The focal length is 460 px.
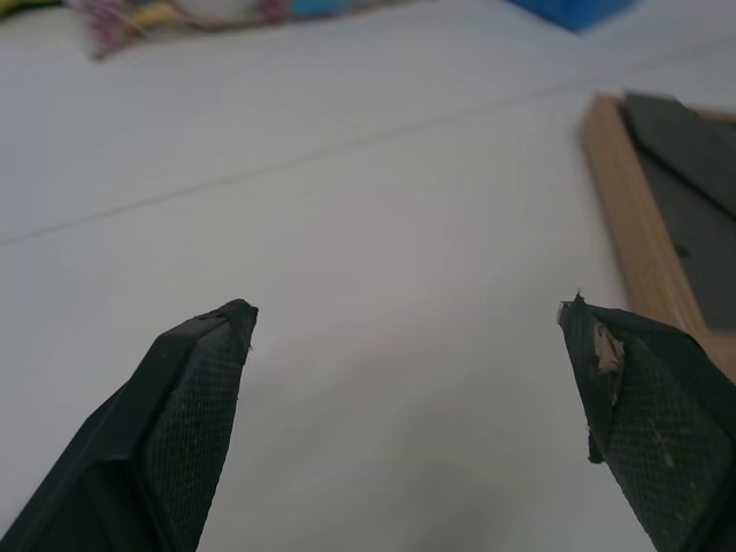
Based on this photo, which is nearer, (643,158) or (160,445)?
(160,445)

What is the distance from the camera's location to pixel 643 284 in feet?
0.595

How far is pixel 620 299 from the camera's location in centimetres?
18.7

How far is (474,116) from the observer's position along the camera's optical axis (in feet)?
0.827

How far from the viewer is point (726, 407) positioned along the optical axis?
6.0 cm

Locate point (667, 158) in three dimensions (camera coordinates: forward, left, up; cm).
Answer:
(21.7, -14.5, 5.8)

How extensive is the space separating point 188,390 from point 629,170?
215mm

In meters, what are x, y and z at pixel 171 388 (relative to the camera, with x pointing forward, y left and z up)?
(0.065, 0.028, -0.016)

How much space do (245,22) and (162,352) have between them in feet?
0.967

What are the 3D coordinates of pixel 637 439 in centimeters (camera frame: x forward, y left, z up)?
(7.3, -4.4, -2.6)

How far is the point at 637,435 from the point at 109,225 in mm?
195

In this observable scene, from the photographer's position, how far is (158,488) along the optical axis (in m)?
0.060

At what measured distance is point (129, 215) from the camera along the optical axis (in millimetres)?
191

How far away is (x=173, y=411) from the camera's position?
2.51 inches

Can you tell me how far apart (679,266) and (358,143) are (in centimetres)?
15.2

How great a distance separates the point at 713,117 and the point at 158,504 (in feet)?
1.007

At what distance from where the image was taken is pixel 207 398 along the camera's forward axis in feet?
0.251

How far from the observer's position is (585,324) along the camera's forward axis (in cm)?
8.8

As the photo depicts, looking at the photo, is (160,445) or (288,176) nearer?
(160,445)

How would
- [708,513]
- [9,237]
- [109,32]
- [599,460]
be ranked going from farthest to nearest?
[109,32] > [9,237] > [599,460] > [708,513]

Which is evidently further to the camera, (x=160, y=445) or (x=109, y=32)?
(x=109, y=32)

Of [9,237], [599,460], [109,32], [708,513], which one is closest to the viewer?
[708,513]

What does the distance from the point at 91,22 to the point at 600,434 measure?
34.1 centimetres
